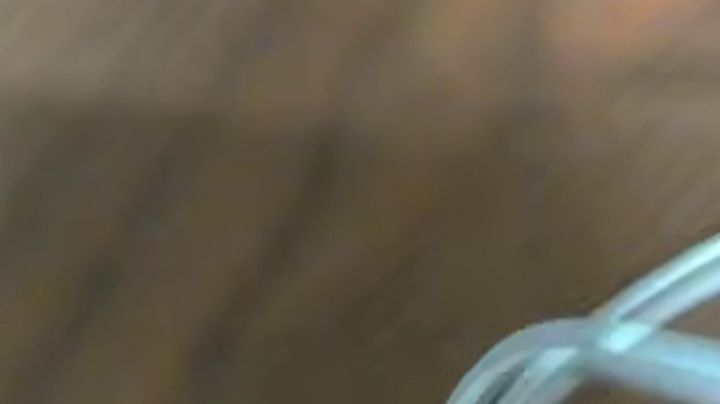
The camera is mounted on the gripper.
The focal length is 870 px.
- Now find how far point (453, 287) is from point (263, 30). Answer in cm.
- 5.9 centimetres
- Need depth of point (673, 397) from the camera. Answer in cm.
- 13.6 centimetres
- Tell me the distance from the viewpoint to point (590, 119). Answer in cm.
- 15.1 centimetres
- Estimate the camera's range to point (429, 218). Answer in cm.
- 14.7 centimetres
- Depth of point (354, 258) from the viewer, in cm?
- 14.5 centimetres
- How far is point (453, 287) from where the picture was taken, in cm?
- 14.3 centimetres
